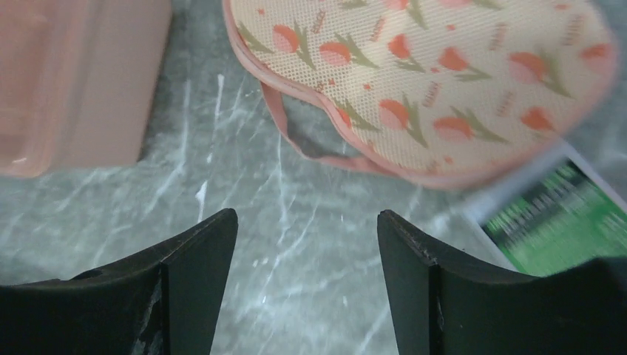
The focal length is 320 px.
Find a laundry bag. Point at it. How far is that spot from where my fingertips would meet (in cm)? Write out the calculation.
Where the fingertips would meet: at (306, 216), depth ≈ 14.9 cm
Laundry bag: at (451, 83), depth ≈ 25.4 cm
Ahead = object depth − fingertip depth = 25.4 − 14.9 = 10.5 cm
Right of the fingertips ≈ 11.1 cm
Down from the fingertips ≈ -9.2 cm
Total distance = √(ahead² + right² + down²) = √(10.5² + 11.1² + (-9.2)²) = 17.8 cm
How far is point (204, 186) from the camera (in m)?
0.333
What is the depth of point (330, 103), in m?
0.281
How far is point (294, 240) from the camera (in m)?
0.306
